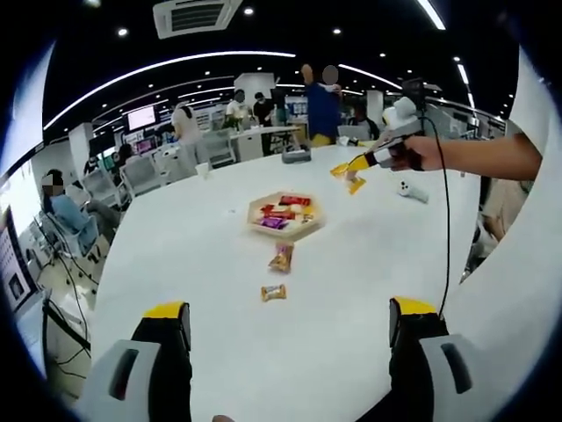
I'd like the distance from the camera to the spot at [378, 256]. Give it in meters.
0.361 meters
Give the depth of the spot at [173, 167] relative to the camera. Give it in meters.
2.169 meters
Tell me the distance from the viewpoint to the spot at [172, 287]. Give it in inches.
12.5 inches
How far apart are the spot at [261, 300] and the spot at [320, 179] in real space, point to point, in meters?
0.570 meters
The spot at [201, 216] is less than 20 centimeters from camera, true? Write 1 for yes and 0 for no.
0
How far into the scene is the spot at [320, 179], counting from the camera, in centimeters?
74.9 centimeters
